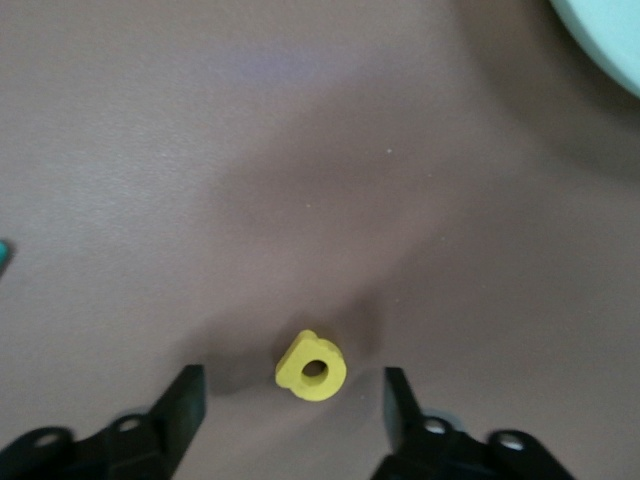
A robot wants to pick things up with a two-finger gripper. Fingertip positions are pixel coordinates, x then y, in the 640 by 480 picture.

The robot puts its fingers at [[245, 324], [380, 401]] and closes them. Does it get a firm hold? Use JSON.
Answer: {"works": true}

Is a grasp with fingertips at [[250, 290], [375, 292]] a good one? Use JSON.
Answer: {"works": false, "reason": "misses"}

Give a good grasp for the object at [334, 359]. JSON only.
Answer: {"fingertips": [[251, 370], [372, 363]]}

